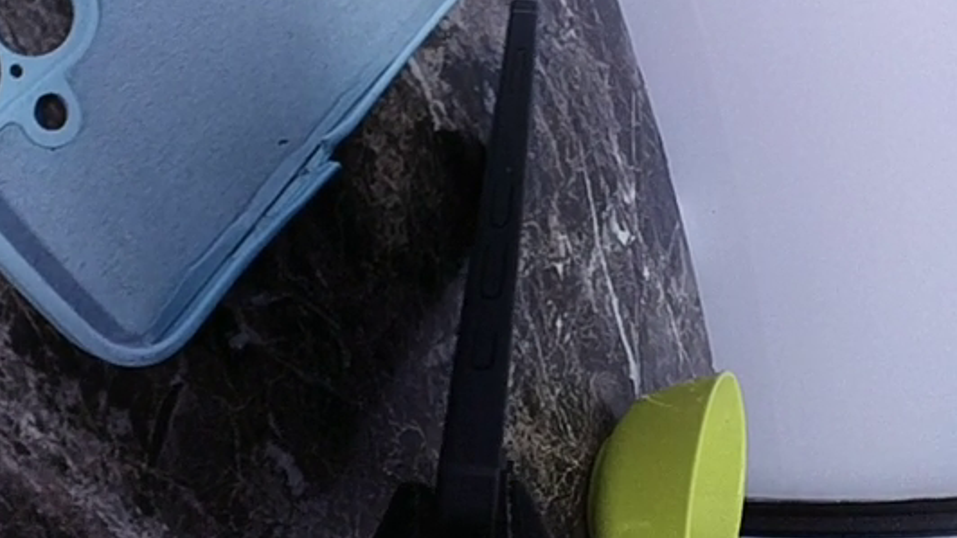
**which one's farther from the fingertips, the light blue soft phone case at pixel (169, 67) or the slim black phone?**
The light blue soft phone case.

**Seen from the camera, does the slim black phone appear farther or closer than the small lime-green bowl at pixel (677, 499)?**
Closer.

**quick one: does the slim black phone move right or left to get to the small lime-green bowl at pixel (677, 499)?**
Right.

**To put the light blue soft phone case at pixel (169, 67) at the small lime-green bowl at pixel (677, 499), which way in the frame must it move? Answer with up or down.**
Down.

